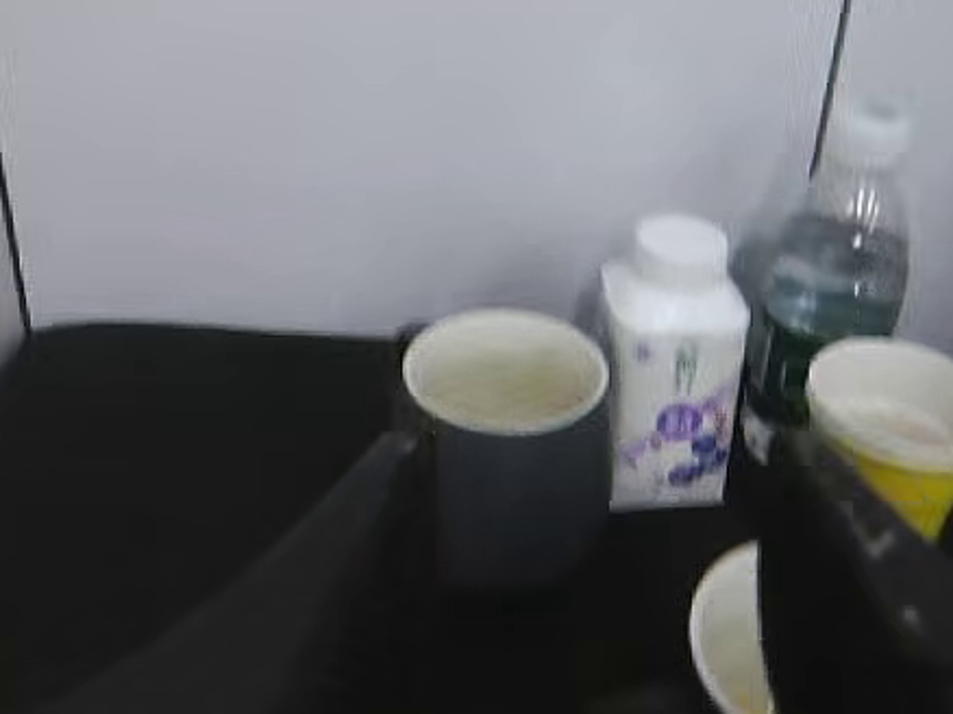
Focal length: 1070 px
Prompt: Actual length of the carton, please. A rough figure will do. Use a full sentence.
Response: At full length, the carton measures close to 13 cm.

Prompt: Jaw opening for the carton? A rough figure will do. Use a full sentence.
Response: For the carton, the width is 5 cm.

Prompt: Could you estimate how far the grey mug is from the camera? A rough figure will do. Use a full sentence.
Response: Along the camera's viewing axis, the grey mug is 38 cm out.

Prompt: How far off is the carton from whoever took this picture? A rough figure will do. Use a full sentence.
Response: The distance from the camera to the carton is 44 cm.

